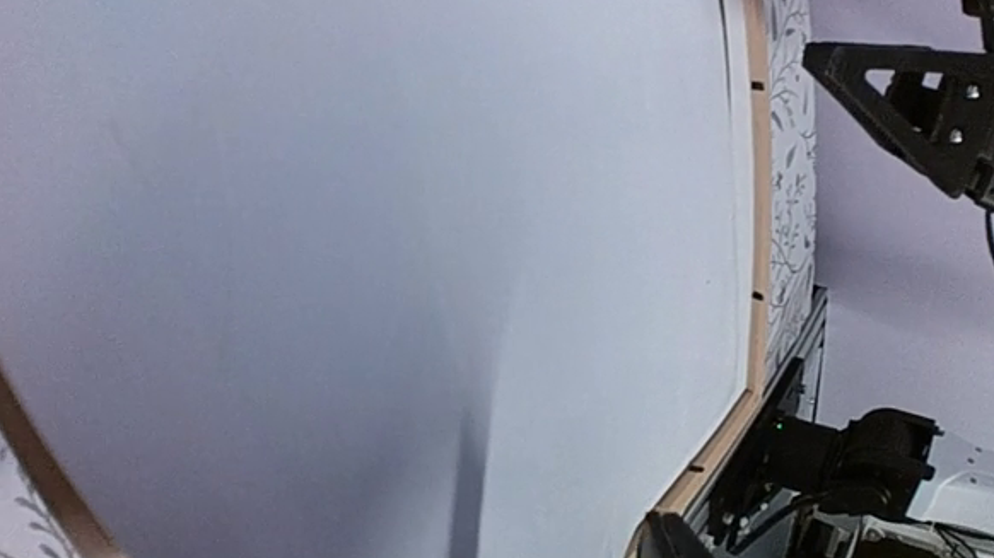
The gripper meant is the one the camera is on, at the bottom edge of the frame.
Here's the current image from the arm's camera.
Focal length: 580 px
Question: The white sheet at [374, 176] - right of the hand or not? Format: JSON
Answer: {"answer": false}

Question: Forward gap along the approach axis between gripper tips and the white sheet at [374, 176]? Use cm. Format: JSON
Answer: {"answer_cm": 7.6}

